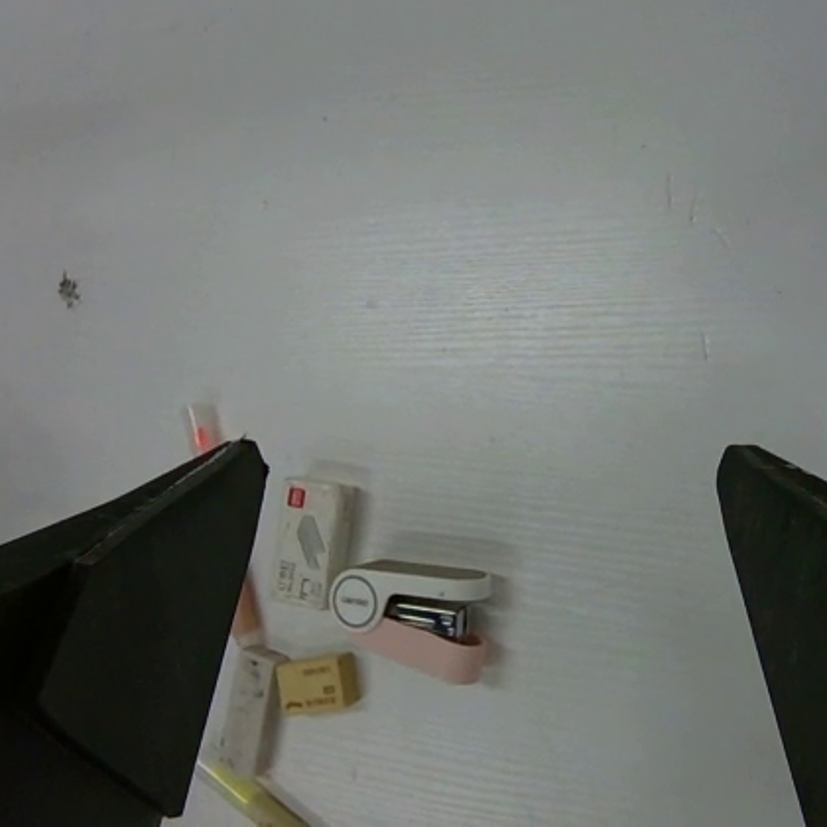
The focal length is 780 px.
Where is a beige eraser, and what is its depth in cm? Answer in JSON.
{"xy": [319, 684], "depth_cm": 33.1}
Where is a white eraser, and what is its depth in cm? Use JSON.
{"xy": [316, 526], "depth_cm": 33.8}
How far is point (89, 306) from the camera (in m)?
0.431
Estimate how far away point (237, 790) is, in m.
0.345
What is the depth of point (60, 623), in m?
0.081
